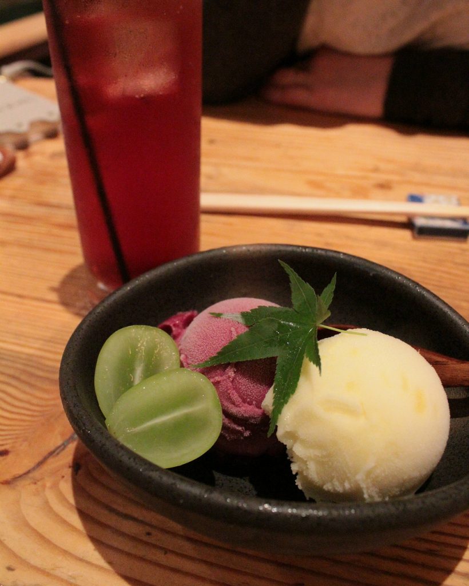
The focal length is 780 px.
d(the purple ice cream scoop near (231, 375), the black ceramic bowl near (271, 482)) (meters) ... 0.038
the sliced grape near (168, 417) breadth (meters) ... 0.029
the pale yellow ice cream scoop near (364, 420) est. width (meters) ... 0.056
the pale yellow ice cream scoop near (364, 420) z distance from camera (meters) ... 0.242
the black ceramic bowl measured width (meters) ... 0.139
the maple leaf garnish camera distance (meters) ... 0.257
